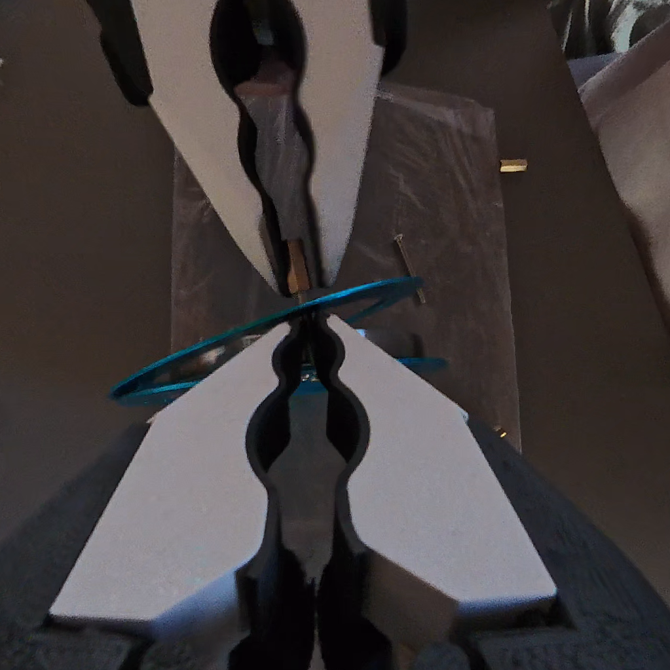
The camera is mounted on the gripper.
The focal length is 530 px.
Euclidean the small brass standoff at (297, 266)–the thin screw at (403, 255):
13.8 centimetres
Euclidean the dark grey counter at (54, 165)–the surface at (625, 341):
31.0 centimetres
Euclidean the surface at (384, 148)–the surface at (469, 20):
9.7 centimetres
Euclidean the surface at (170, 452)–the surface at (119, 336):
18.2 centimetres
Euclidean the surface at (183, 359)–the surface at (549, 599):
11.6 centimetres
